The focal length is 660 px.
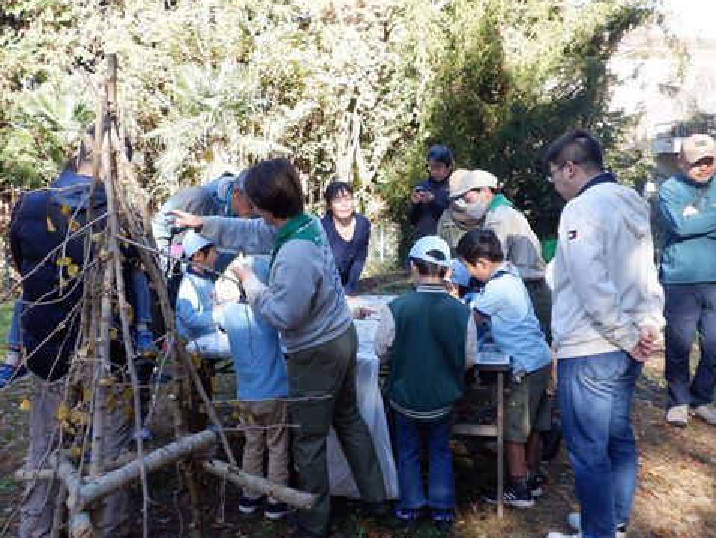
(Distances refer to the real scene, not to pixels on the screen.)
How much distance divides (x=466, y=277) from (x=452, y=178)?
877mm

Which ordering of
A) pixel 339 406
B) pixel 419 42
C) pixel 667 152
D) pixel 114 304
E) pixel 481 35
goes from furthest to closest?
pixel 667 152 → pixel 419 42 → pixel 481 35 → pixel 339 406 → pixel 114 304

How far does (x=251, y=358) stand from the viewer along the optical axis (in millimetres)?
3514

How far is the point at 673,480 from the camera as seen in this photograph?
432 centimetres

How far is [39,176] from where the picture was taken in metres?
13.7

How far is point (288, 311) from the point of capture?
2960 mm

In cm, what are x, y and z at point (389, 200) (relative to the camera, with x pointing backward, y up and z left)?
(-1236, 127, -57)

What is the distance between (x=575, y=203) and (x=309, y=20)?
1158 centimetres

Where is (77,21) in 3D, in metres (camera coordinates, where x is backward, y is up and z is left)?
(-13.73, 5.27, 5.99)

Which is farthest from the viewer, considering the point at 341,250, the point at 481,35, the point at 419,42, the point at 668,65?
the point at 668,65

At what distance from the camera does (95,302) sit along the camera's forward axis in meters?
2.56

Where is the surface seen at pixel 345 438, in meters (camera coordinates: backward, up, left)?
(-3.50, -0.90, 0.07)

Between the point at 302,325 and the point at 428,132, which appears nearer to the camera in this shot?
the point at 302,325

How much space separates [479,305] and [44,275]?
91.7 inches

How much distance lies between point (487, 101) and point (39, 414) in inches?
355

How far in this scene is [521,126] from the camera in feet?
32.1

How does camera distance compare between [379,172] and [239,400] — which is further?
[379,172]

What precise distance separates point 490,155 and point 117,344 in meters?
7.90

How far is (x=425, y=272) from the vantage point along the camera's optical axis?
3.52 metres

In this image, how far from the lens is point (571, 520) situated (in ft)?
11.9

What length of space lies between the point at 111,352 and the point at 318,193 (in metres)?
11.7

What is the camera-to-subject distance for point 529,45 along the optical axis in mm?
10512

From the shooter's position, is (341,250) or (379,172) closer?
(341,250)
